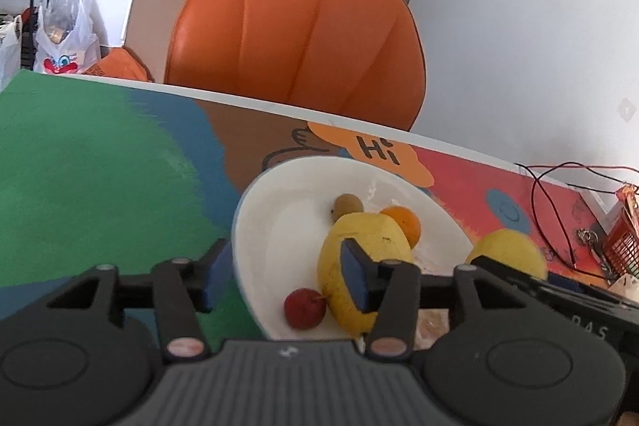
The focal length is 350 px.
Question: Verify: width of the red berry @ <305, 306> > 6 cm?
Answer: no

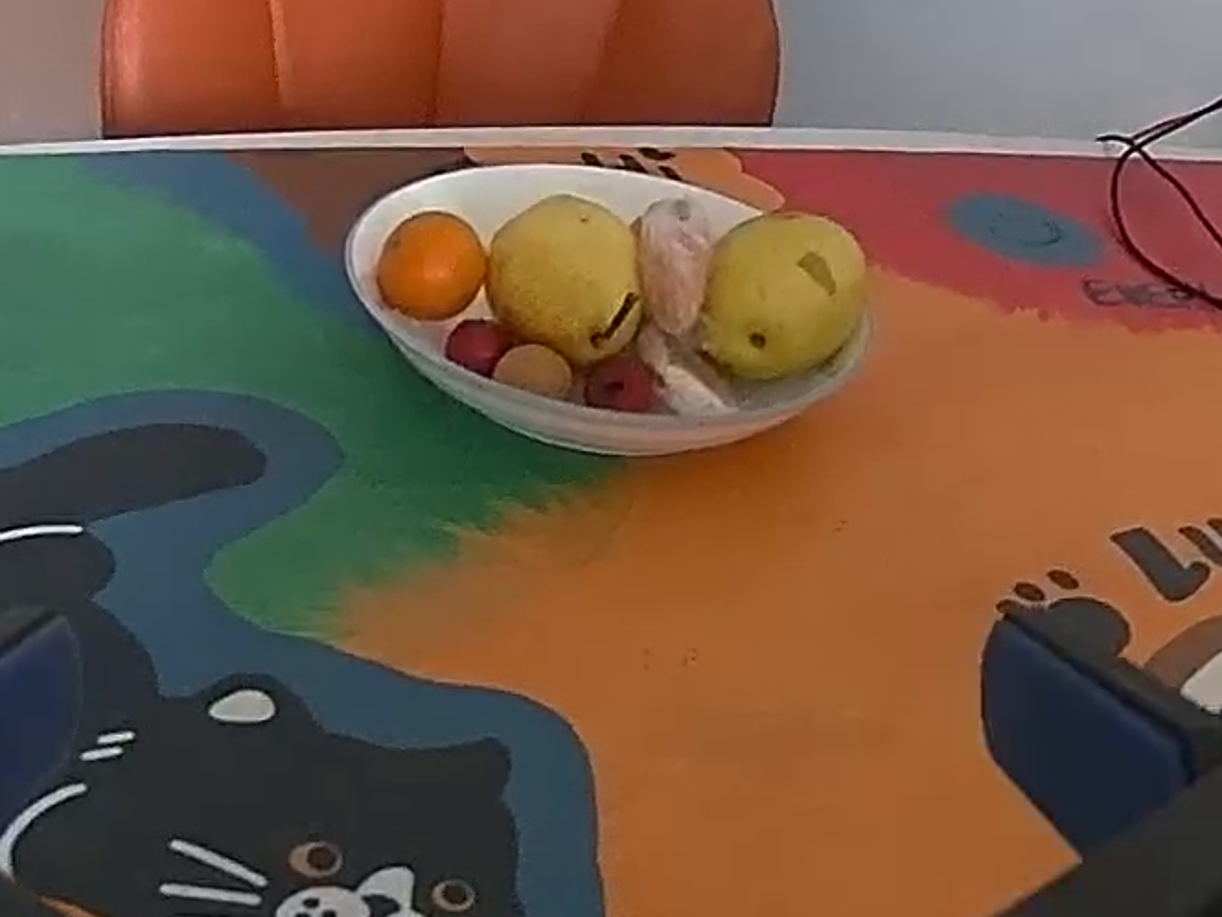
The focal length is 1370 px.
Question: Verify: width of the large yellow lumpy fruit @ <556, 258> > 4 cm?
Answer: yes

